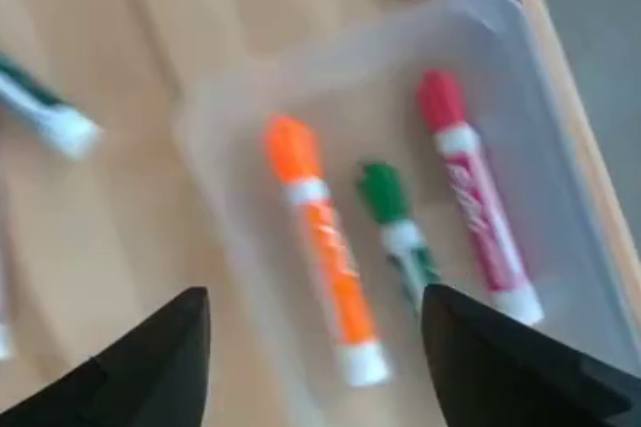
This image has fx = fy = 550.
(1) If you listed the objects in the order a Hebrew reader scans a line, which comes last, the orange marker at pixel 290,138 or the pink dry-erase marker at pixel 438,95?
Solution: the orange marker
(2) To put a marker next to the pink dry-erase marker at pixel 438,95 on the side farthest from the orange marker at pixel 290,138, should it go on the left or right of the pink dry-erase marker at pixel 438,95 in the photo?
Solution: right
